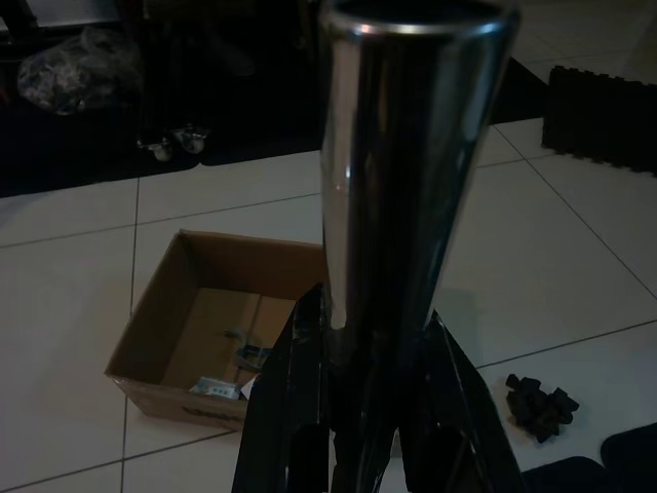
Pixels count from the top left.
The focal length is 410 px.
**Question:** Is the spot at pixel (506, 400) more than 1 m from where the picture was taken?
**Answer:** no

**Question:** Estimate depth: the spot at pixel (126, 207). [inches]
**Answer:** 36.5 in, roughly.

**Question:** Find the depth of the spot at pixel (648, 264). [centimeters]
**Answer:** Close to 83.2 cm.

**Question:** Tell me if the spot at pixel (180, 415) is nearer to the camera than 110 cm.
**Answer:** yes

